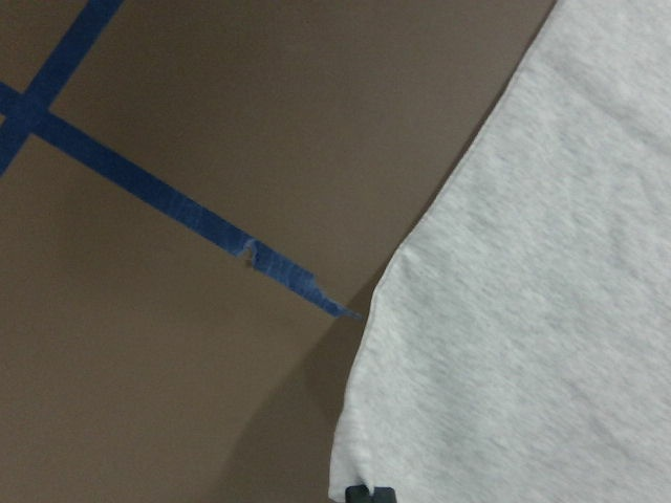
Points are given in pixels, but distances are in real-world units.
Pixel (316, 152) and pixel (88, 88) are 0.09 m apart.
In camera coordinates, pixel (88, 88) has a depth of 0.18 m.
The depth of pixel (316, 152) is 0.19 m.
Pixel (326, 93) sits 0.19 m from the camera.
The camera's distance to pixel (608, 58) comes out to 0.21 m.
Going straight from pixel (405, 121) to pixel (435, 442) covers 0.13 m.
